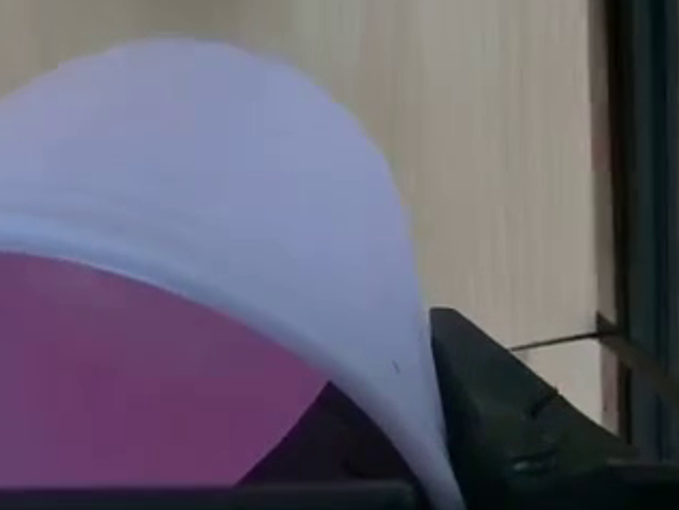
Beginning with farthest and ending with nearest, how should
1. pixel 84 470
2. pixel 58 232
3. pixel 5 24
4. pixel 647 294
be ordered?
1. pixel 647 294
2. pixel 5 24
3. pixel 84 470
4. pixel 58 232

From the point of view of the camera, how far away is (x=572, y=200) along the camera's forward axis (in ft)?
0.798

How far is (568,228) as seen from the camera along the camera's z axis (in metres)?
0.246

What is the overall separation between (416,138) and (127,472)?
13.8 centimetres

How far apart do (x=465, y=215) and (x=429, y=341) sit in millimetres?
150

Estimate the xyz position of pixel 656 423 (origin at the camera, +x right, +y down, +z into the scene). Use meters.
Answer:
(0.142, 0.075, 0.317)

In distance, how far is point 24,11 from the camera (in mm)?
198

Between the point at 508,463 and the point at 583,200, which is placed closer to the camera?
the point at 508,463

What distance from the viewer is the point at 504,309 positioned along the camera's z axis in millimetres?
252

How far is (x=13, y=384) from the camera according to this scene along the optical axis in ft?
0.423

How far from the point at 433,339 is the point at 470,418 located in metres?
0.022

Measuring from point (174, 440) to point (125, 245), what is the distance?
0.091 m

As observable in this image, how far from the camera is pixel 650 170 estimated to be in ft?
0.862

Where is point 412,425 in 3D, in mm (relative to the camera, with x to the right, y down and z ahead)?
(7, 16, 66)

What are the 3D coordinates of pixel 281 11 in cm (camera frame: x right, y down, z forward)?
(-1.8, -7.4, 20.9)

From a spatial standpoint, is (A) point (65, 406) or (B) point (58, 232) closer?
(B) point (58, 232)

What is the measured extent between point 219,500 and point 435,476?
0.105 ft

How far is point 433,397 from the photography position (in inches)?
3.11

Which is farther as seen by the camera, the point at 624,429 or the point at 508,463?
the point at 624,429

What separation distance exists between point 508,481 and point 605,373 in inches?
10.92

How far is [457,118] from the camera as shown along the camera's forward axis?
0.228 m

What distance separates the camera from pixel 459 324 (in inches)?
3.97

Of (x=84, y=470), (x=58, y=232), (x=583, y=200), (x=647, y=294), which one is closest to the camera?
(x=58, y=232)
